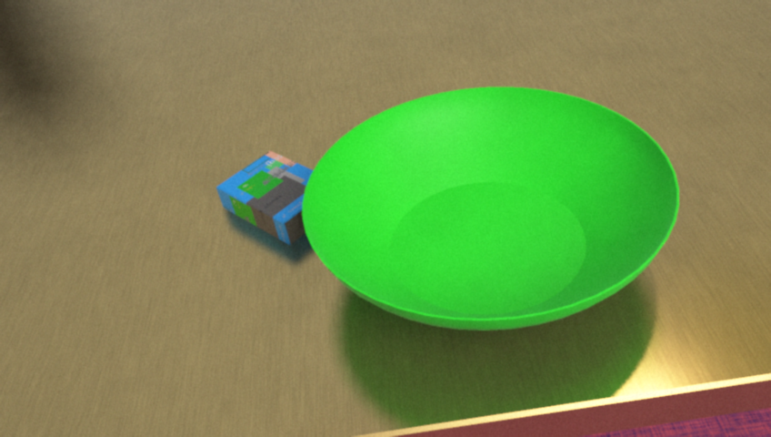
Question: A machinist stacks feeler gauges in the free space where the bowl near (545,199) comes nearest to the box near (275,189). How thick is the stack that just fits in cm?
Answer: 2.5cm

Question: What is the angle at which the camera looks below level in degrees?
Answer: 40°

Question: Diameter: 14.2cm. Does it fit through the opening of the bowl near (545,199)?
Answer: yes

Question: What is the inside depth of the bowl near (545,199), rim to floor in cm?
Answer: 4.8cm

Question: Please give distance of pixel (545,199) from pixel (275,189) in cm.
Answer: 18.7cm

